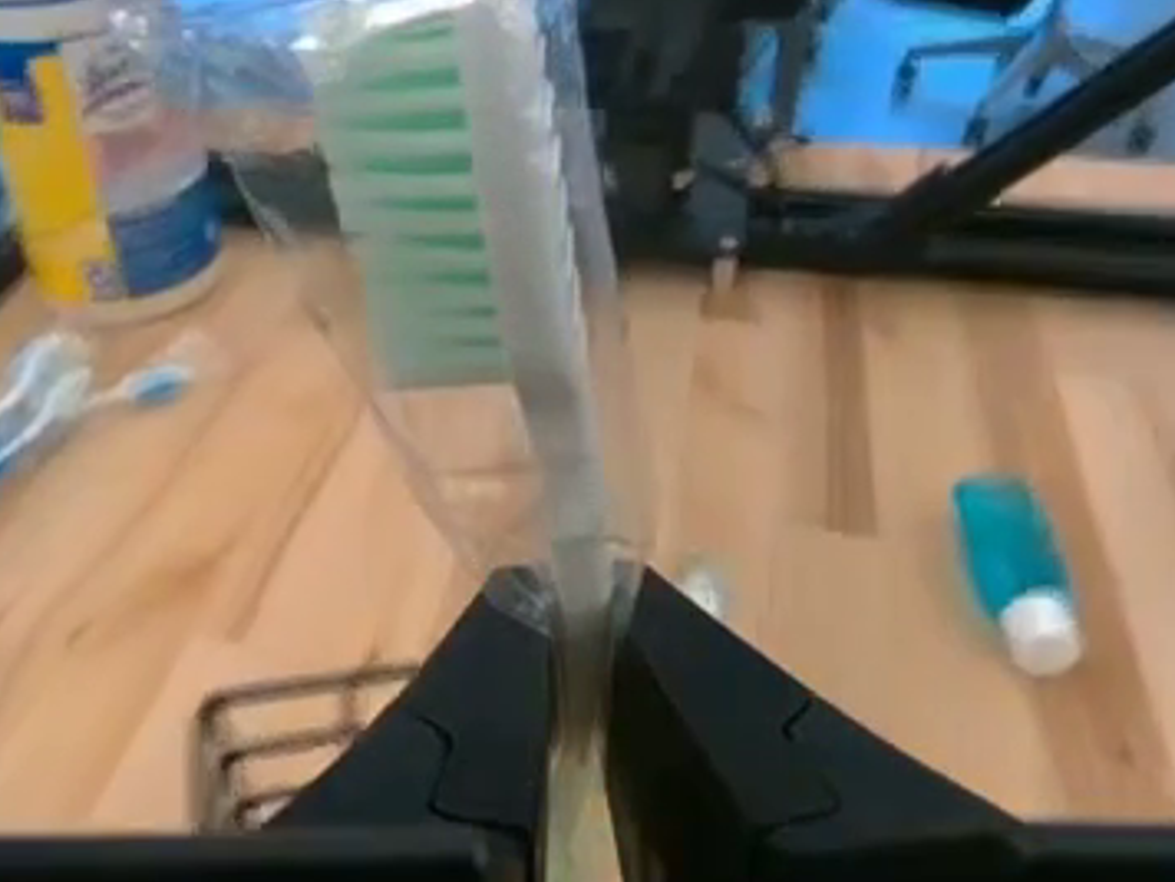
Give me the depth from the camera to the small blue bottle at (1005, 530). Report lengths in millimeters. I'd estimate 417 millimeters.
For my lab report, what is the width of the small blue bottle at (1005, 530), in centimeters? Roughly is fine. Just about 3 centimeters.
